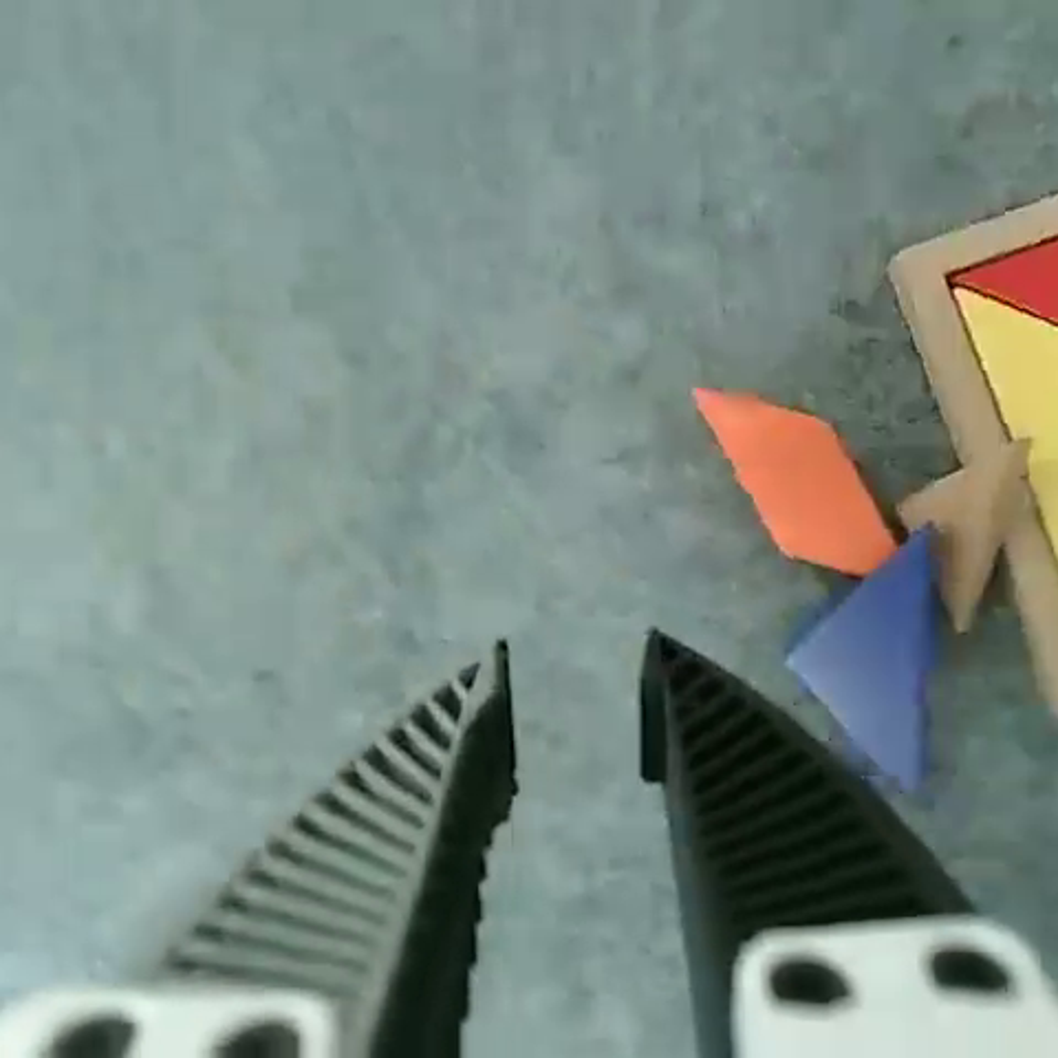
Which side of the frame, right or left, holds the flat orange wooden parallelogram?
right
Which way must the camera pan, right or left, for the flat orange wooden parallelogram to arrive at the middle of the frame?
right
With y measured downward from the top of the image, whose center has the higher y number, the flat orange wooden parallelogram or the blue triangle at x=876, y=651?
the blue triangle
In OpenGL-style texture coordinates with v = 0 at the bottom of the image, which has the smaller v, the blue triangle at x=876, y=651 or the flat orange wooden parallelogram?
the blue triangle
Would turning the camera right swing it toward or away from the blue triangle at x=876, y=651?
toward
